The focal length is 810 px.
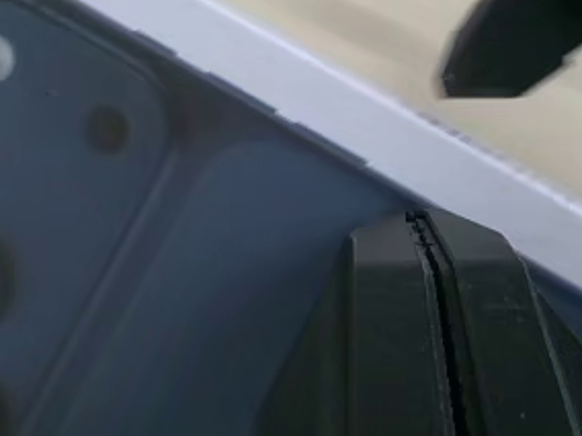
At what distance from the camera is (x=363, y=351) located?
66 mm

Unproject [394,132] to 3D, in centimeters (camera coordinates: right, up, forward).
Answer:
(1.4, 1.1, 10.6)

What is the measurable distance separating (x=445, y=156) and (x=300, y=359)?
0.146 ft

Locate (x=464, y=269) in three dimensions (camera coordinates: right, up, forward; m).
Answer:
(0.016, -0.005, 0.076)

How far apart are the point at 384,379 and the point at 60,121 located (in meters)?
0.069

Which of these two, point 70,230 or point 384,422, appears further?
point 70,230

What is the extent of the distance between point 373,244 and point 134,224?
0.043 m

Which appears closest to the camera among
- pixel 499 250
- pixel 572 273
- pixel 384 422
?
pixel 384 422

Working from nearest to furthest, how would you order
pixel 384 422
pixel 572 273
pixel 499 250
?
pixel 384 422 → pixel 499 250 → pixel 572 273

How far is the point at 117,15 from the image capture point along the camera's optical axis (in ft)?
0.369

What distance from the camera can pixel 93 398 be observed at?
115 millimetres

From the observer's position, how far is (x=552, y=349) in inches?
2.68

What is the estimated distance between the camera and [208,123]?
0.111 meters

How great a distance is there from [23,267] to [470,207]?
0.204 ft

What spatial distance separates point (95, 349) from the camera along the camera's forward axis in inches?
4.53

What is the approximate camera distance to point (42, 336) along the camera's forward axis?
0.116m

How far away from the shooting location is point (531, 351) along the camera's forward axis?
6.7 centimetres

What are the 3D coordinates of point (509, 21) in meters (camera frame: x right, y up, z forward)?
(0.056, 0.051, 0.203)

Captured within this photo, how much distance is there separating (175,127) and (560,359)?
0.063m

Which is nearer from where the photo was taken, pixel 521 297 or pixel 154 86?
pixel 521 297

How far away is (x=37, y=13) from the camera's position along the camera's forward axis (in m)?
0.114
